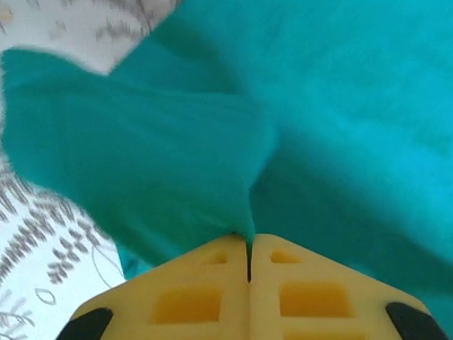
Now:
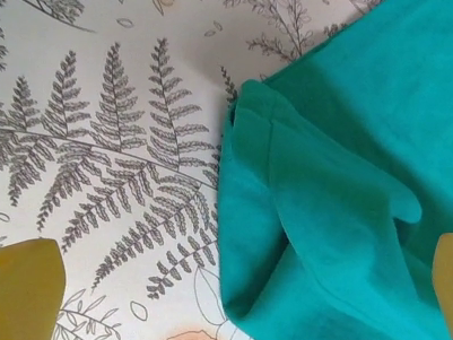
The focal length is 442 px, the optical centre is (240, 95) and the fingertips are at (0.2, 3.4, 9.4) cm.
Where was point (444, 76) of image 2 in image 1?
[306, 10]
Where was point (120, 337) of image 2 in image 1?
[33, 323]
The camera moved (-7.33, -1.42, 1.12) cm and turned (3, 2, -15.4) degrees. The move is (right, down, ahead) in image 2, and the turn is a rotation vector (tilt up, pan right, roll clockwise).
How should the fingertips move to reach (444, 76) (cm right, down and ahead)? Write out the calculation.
In image 1: (306, 10)
Lens distortion: small
With the camera's turn undone = (306, 10) rotated by (-3, -2, 15.4) degrees = (307, 52)
Disparity in x = 307 - 444 = -137 px
Pixels from centre = 307 - 240 = 67 px
Depth = (focal length × move right - pixels from centre × move ahead) / disparity = (442 × (-7.33) - 67 × 1.12) / (-137) = (-3239.86 - 75.04) / (-137) = -3314.9 / (-137) = 24.2 cm
Right of the camera = (x - centre x) × depth / focal length = (444 - 240) × 24.2 / 442 = 11.2 cm
Down from the camera = (y - centre y) × depth / focal length = (76 - 95) × 24.2 / 442 = -1.0 cm
From the fingertips = (right, down, depth) - fingertips = (11.2, -1.0, 24.2) - (0.2, 3.4, 9.4) = (11.0, -4.4, 14.8) cm
Between the fingers? no
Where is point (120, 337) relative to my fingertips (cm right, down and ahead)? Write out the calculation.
In image 1: (33, 323)
Lens distortion: small
With the camera's turn undone = (33, 323) rotated by (-3, -2, 15.4) degrees = (-51, 289)
Disparity in x = -51 - 120 = -171 px
Pixels from centre = -51 - 240 = -291 px
Depth = (focal length × move right - pixels from centre × move ahead) / disparity = (442 × (-7.33) - (-291) × 1.12) / (-171) = (-3239.86 - (-325.92)) / (-171) = -2913.94 / (-171) = 17.0 cm
Right of the camera = (x - centre x) × depth / focal length = (120 - 240) × 17.0 / 442 = -4.6 cm
Down from the camera = (y - centre y) × depth / focal length = (337 - 95) × 17.0 / 442 = 9.3 cm
From the fingertips = (right, down, depth) - fingertips = (-4.6, 9.3, 17.0) - (0.2, 3.4, 9.4) = (-4.8, 5.9, 7.6) cm
Between the fingers? no
